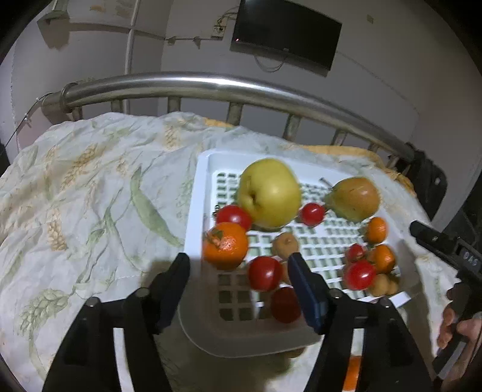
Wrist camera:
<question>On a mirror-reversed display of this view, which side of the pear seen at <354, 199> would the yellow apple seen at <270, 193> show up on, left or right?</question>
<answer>right</answer>
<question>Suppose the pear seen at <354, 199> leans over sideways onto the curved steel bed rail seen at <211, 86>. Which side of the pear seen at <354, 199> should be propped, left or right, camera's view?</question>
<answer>left</answer>
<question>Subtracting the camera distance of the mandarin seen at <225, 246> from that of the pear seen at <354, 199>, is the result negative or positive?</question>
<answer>positive</answer>
